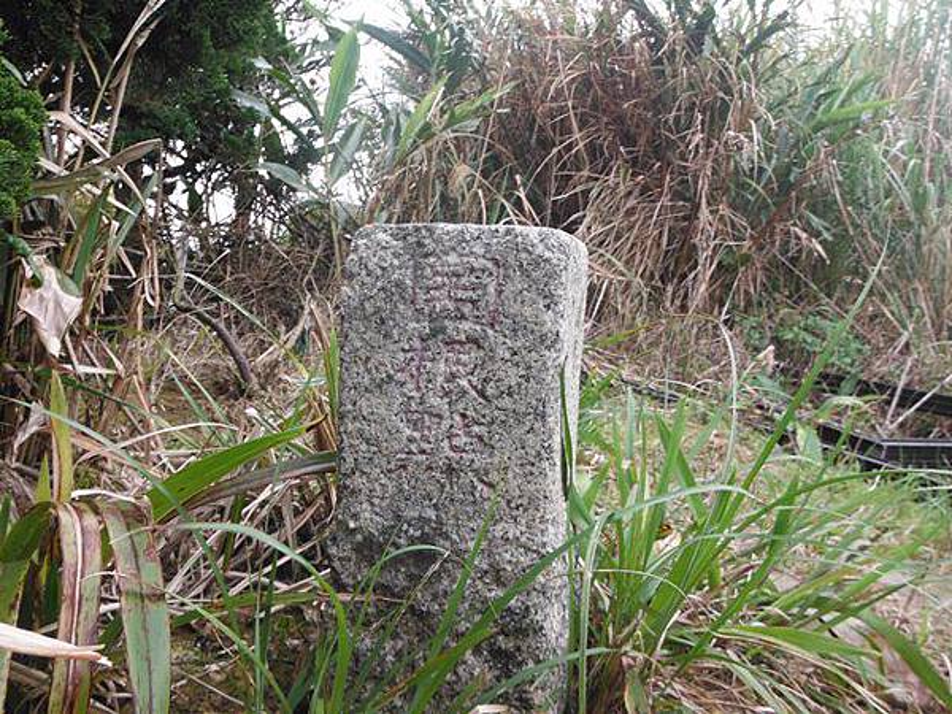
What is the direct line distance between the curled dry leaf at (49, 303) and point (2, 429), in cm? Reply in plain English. The distance separating the curled dry leaf at (49, 303) and point (2, 429) is roughly 13.6 centimetres.
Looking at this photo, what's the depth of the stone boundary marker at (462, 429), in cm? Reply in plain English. From the viewpoint of this photo, the stone boundary marker at (462, 429) is 76.9 centimetres away.
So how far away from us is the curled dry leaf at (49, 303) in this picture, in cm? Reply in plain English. The curled dry leaf at (49, 303) is at a depth of 78.9 centimetres.
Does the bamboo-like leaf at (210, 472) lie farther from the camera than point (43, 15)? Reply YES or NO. NO.
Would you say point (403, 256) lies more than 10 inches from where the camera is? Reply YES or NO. YES.
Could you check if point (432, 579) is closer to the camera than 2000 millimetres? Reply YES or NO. YES.
